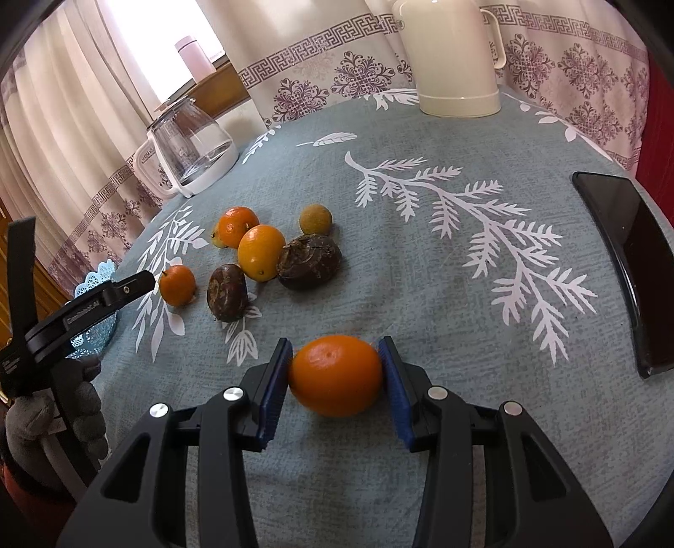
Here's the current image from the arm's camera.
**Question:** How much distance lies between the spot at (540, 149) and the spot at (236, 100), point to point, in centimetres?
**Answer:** Best guess: 66.1 cm.

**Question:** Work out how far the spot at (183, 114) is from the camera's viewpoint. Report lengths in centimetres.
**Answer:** The depth is 35.7 cm.

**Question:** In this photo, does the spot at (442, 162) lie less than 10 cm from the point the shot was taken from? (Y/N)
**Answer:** N

